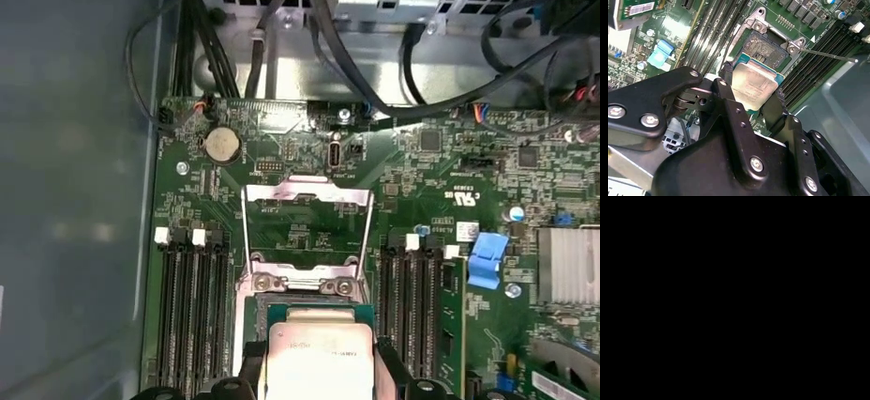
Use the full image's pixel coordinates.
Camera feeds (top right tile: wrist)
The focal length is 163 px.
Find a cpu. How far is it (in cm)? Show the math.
Pixel: (755, 83)
Endpoints: (733, 70), (770, 96)
Size in the image = sqrt((770 - 733)^2 + (96 - 70)^2) = 45 px
Physical size: about 4.3 cm
Depth = focal length * physical size / size in the image = 163 * 4.3 / 45 = 15.6 cm
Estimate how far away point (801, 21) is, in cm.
16.9
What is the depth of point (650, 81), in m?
0.080
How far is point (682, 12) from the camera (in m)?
0.169
